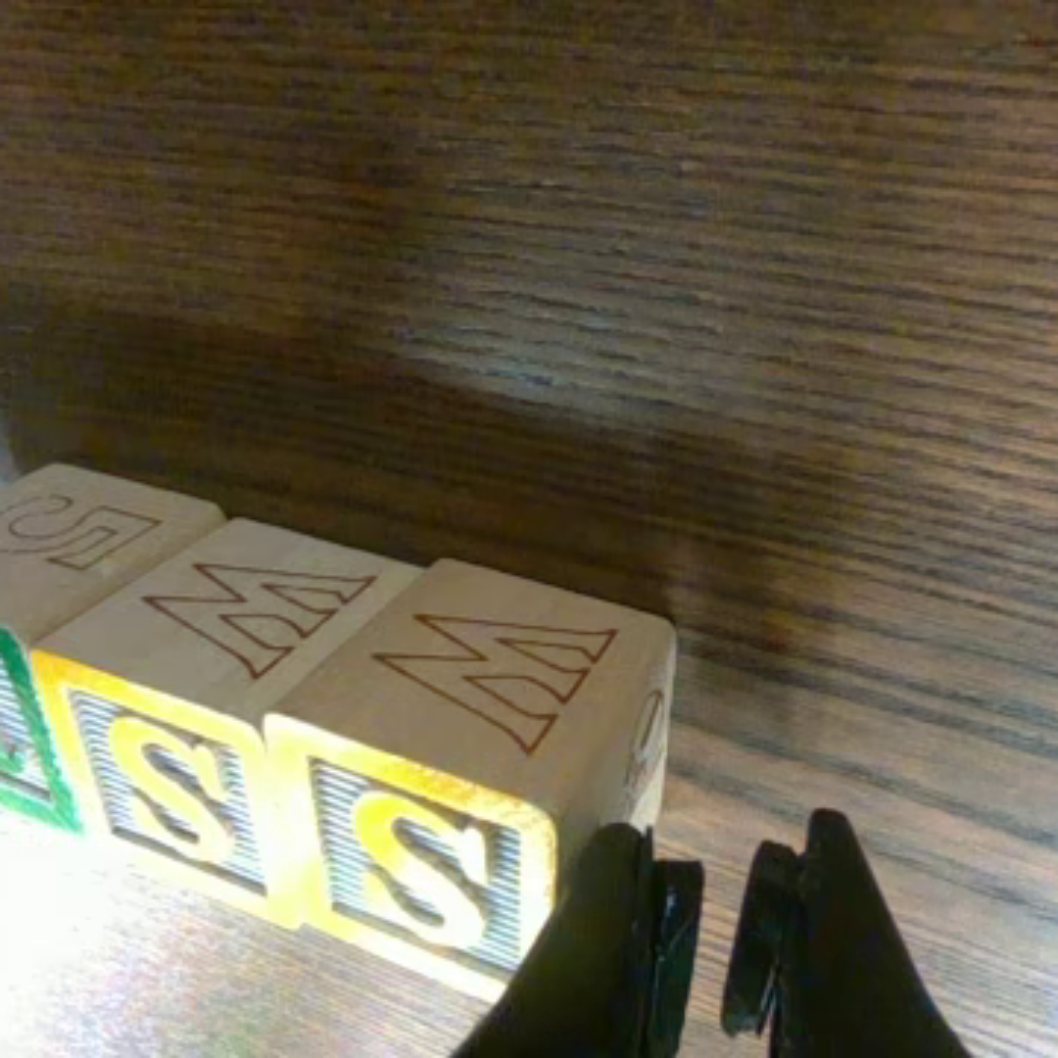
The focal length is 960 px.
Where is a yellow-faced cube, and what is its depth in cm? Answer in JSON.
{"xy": [168, 674], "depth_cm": 9.3}
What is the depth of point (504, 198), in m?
0.09
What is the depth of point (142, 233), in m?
0.11
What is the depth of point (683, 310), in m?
0.09
